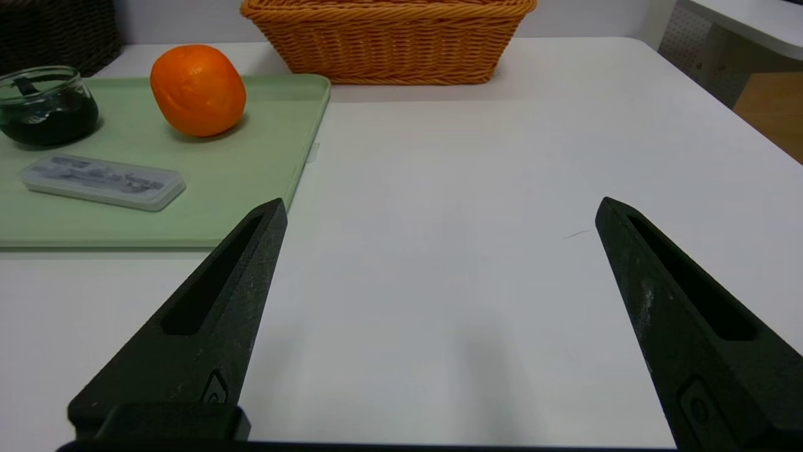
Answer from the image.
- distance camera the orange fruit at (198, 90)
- ~33cm
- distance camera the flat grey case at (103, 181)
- ~30cm
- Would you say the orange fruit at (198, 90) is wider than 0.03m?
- yes
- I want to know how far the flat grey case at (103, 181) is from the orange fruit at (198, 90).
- ~10cm
